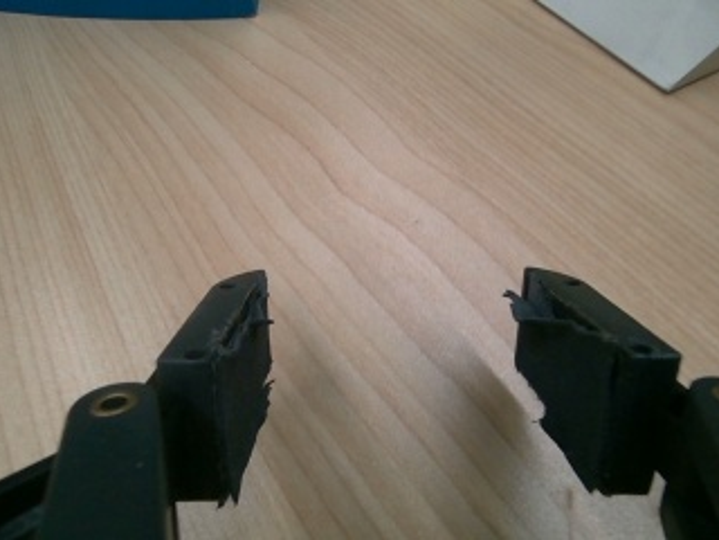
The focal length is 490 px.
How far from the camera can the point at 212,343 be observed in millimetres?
67

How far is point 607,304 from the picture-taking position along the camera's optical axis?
0.257 feet

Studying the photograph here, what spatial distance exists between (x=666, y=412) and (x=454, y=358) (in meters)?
0.055

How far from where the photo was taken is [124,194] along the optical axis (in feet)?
0.472

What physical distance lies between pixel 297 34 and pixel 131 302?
12.1cm

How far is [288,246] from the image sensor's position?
0.442ft

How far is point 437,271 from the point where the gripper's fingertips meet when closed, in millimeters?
23

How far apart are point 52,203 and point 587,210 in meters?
0.156

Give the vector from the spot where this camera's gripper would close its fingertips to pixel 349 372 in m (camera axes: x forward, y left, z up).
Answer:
(0.004, 0.010, -0.018)

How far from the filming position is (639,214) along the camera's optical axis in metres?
0.141

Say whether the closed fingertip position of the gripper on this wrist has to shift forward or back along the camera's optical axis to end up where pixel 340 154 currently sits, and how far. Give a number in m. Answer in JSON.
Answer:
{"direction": "forward", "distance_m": 0.041}

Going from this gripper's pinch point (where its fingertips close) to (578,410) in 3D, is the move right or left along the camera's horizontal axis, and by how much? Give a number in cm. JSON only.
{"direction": "right", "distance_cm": 2.6}

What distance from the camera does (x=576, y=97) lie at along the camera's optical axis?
167mm

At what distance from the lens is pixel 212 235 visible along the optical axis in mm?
137

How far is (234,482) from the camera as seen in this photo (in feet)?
0.227

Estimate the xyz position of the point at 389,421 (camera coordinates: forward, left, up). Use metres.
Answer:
(0.110, -0.007, -0.034)

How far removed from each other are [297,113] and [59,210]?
0.258 ft

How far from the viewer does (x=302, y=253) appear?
13.4cm

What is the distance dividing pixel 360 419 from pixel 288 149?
0.087 metres

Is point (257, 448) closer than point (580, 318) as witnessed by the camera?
No

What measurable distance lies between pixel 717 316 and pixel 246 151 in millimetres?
139

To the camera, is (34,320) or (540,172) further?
(540,172)

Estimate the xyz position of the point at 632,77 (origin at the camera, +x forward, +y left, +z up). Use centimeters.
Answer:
(17.3, -9.7, 6.8)

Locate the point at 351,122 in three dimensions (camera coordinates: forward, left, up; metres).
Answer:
(0.160, 0.003, 0.048)

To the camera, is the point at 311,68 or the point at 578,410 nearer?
the point at 578,410

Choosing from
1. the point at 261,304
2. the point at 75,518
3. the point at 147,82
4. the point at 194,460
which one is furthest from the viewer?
the point at 147,82

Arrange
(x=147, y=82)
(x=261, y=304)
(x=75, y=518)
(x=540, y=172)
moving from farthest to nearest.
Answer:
(x=147, y=82), (x=540, y=172), (x=261, y=304), (x=75, y=518)
